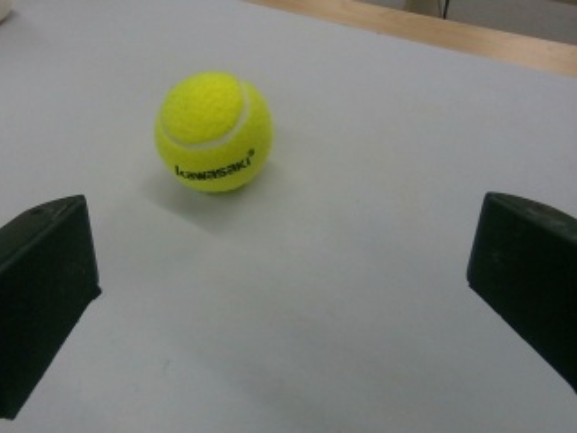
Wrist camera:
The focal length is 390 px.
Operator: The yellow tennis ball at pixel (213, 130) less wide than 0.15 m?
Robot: yes
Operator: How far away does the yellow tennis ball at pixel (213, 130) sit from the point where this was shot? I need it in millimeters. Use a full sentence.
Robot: The yellow tennis ball at pixel (213, 130) sits 196 mm from the camera.
